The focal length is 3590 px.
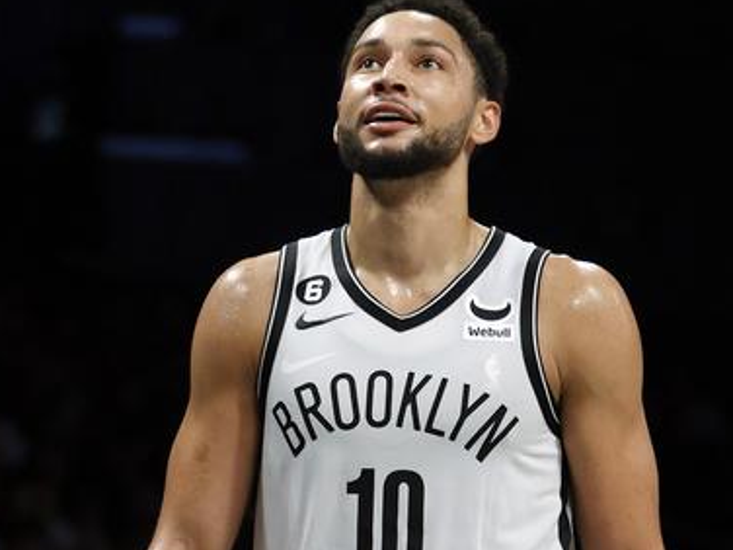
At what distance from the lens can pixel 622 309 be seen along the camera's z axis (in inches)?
267

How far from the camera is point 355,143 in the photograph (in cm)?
693

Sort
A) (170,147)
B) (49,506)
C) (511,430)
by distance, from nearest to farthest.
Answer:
(511,430), (49,506), (170,147)

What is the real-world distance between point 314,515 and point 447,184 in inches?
30.9

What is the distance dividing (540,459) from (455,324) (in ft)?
1.01

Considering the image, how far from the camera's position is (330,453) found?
666 centimetres

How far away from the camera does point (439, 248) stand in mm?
7034

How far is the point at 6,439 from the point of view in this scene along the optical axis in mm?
19640

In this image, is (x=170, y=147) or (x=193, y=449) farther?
(x=170, y=147)

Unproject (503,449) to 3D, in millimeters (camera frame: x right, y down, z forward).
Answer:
(254, 322, 6639)

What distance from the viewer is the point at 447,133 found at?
700 cm

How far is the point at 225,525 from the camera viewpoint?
6.84 meters

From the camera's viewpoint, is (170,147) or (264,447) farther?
(170,147)

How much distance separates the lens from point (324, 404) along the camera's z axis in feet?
21.9

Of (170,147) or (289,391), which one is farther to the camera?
(170,147)

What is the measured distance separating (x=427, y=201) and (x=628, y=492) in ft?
2.42

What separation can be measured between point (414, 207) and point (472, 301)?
0.25 m

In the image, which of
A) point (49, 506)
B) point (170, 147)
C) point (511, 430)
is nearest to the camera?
point (511, 430)

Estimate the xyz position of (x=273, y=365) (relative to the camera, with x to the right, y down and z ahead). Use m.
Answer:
(-0.18, 0.17, 6.81)

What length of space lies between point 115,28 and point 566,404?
19614 mm

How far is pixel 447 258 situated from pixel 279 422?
528 mm

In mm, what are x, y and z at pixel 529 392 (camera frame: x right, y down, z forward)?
(302, 219, 6666)

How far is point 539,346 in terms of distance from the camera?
265 inches
